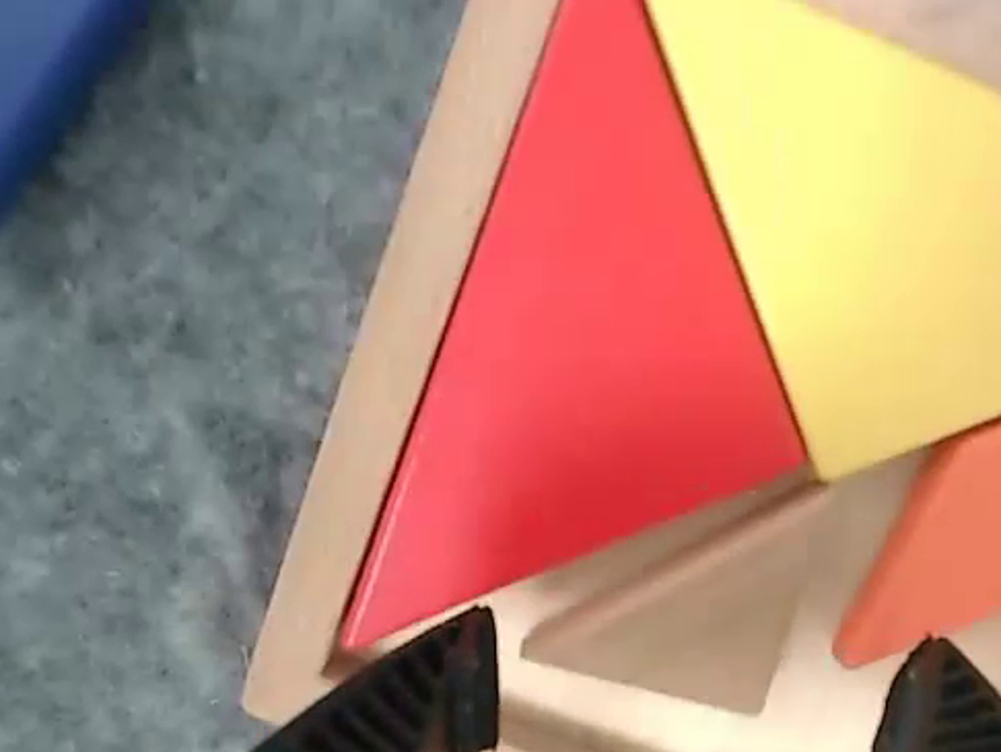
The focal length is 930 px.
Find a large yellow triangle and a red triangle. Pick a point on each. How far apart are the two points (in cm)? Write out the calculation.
Large yellow triangle: pixel (958, 258), depth ≈ 11.3 cm
Red triangle: pixel (606, 398), depth ≈ 11.9 cm
Difference in the image plane ≈ 4.5 cm
Depth difference = 11.9 − 11.3 = 0.6 cm
Distance = √(difference in the image plane² + depth difference²) = √(4.5² + 0.6²) = 4.5 cm
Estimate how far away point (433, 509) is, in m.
0.12
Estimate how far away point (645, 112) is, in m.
0.11
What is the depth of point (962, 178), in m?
0.11
